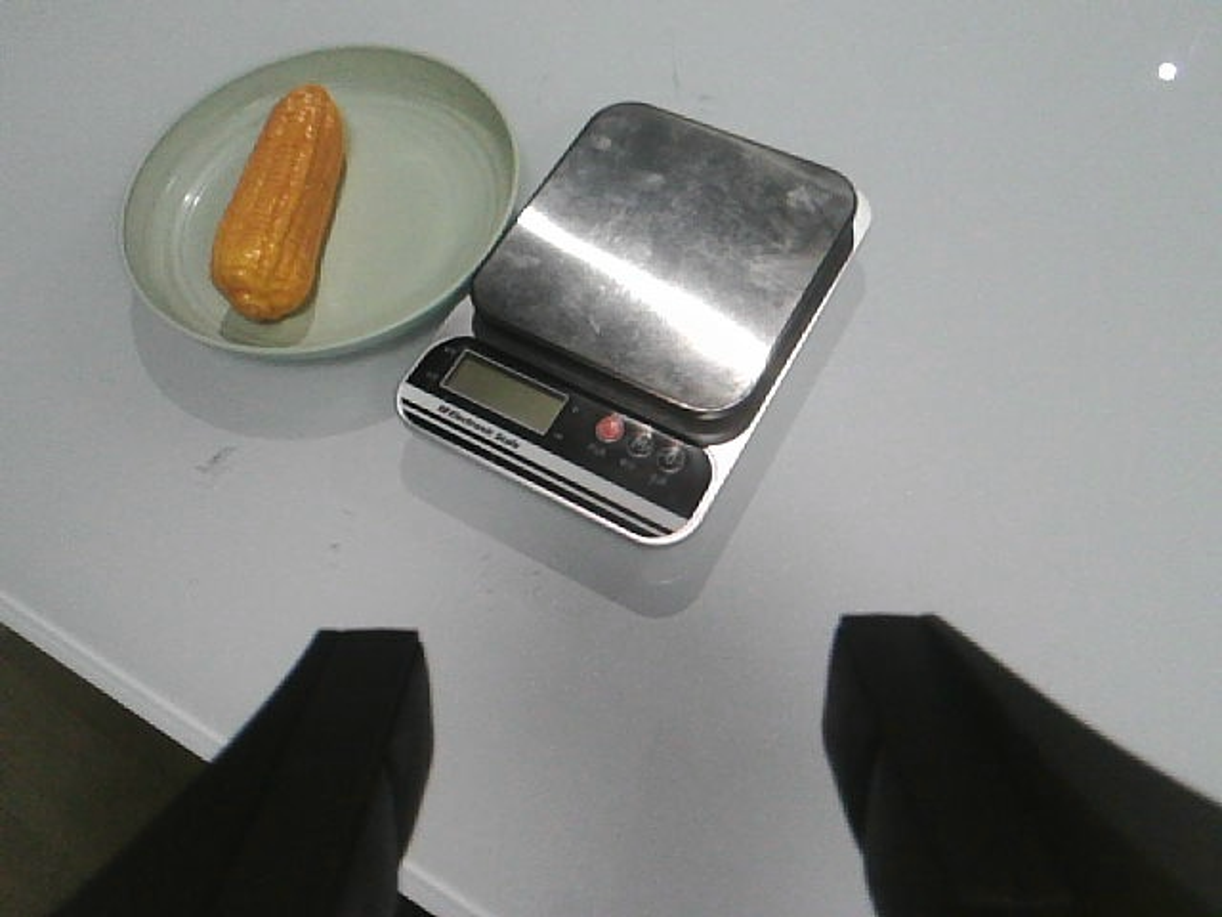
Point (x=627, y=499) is 24 mm above the work surface.
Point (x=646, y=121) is 40 mm above the work surface.
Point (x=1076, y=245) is 0 mm above the work surface.
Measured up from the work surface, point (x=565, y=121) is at 0 mm.
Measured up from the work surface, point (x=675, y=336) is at 39 mm.
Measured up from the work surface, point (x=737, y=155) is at 40 mm.
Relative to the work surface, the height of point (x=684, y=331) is 39 mm.
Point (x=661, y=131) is 40 mm above the work surface.
